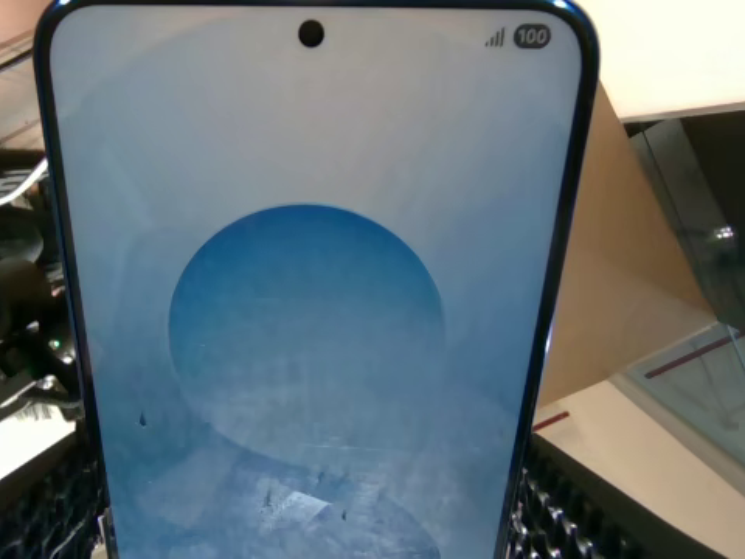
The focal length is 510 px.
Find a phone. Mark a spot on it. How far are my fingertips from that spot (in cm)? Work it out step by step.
Where the fingertips would meet: at (303, 458), depth ≈ 9.5 cm
Phone: at (315, 154), depth ≈ 7.2 cm
Forward = object depth - fingertip depth = 7.2 - 9.5 = -2.3 cm
Right of the fingertips ≈ 0.2 cm
Down from the fingertips ≈ -5.2 cm
Distance = √(forward² + right² + down²) = √((-2.3)² + 0.2² + (-5.2)²) = 5.7 cm
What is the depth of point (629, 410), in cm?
254.7
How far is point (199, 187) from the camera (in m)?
0.073
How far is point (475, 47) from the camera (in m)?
0.067
